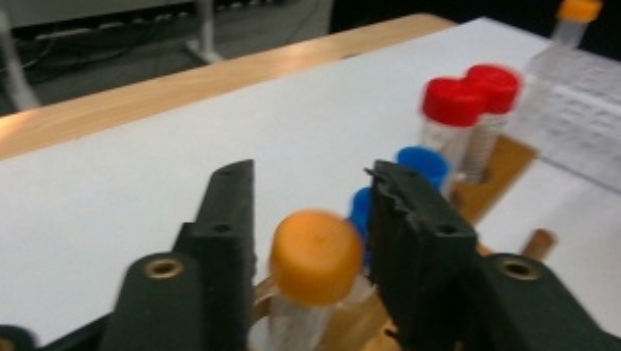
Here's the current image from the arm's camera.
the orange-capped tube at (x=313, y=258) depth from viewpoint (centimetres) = 10
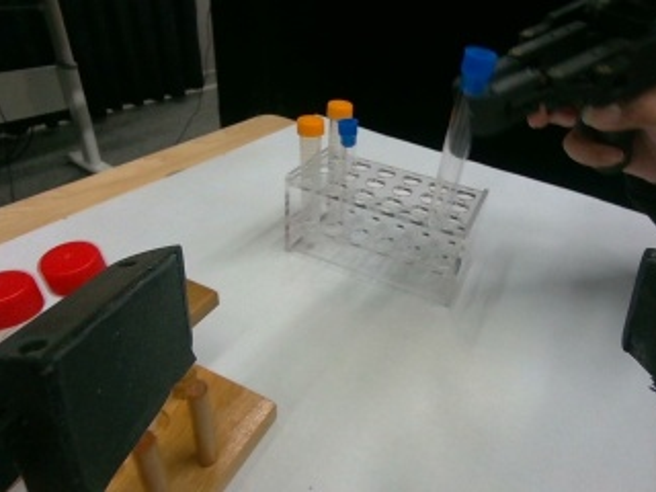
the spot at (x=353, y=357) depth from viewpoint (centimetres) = 31
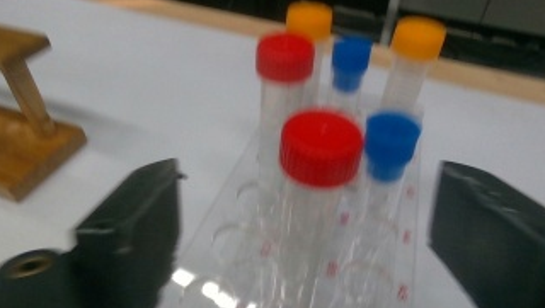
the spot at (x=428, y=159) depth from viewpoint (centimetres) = 28
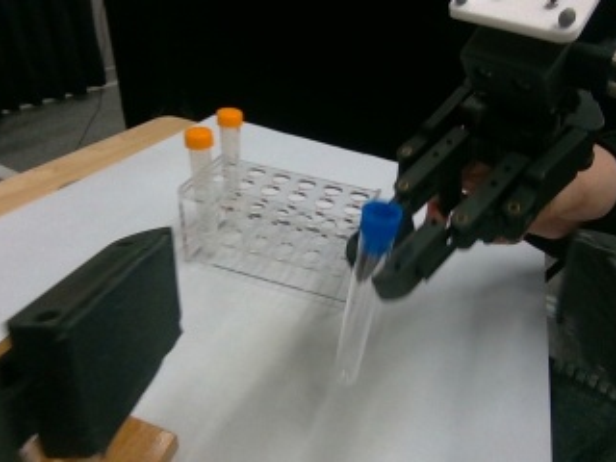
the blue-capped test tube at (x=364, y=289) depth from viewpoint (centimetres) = 19
